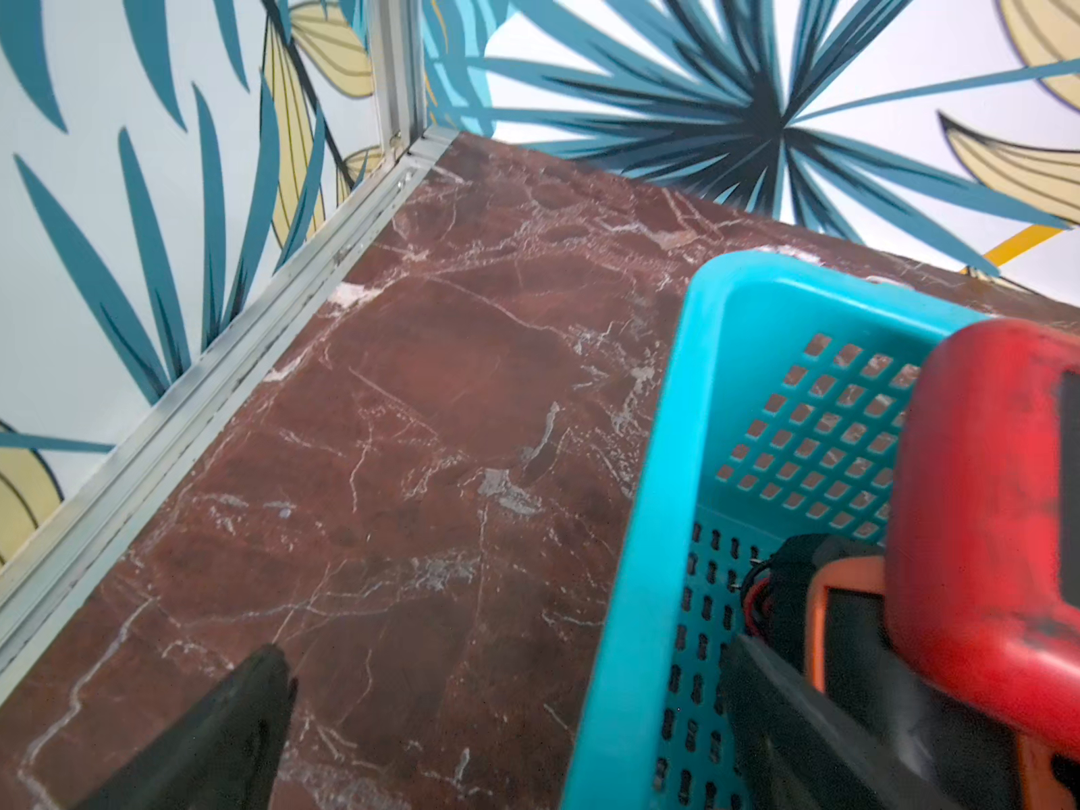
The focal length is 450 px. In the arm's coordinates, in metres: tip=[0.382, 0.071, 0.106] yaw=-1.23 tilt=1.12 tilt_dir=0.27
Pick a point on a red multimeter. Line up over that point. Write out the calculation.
Red multimeter: pixel (1020, 600)
Where the gripper would land: (475, 705)
Gap right in the picture ≈ 0.091 m
Gap up in the picture ≈ 0.006 m
Picture right, in the arm's axes = (cos(yaw), sin(yaw)) = (cos(-1.23), sin(-1.23)) = (0.334, -0.942)
Picture up, in the arm's axes = (-sin(yaw), cos(yaw)) = (0.942, 0.334)
Move = gap right · picture right + gap up · picture up = 0.091 · (0.334, -0.942) + 0.006 · (0.942, 0.334) = (0.036, -0.084) m
Goal = tip + move = (0.382, 0.071) + (0.036, -0.084) = (0.418, -0.013) m
Distance to move = √(0.036² + (-0.084)²) = 0.091 m
Lined up to begin with (within 0.02 m)? 0.091 ≥ 0.02, so no
